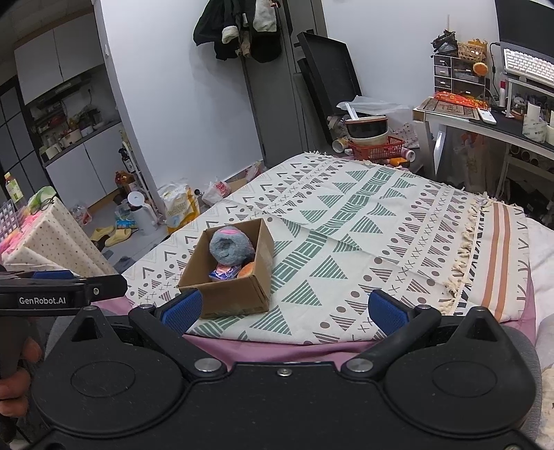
So which is further, point column 446, row 140 or point column 186, row 125?
point column 186, row 125

So which is further, point column 295, row 274 or point column 159, row 125?
point column 159, row 125

So which is further, point column 318, row 342 or point column 109, row 209?
point column 109, row 209

